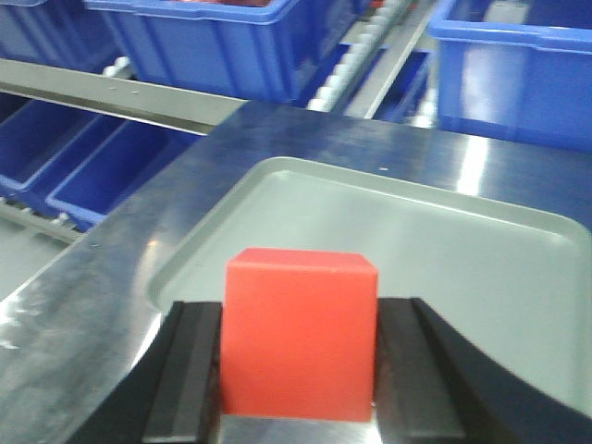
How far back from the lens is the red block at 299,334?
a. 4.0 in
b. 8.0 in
a
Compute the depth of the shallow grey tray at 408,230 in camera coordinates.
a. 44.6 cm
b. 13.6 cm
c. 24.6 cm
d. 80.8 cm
a
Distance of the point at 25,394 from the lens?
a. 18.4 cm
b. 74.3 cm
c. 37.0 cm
c
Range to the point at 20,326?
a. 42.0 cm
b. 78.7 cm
a
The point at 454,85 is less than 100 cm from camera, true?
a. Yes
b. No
a
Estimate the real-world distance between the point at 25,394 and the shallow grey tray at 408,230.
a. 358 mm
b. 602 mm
a
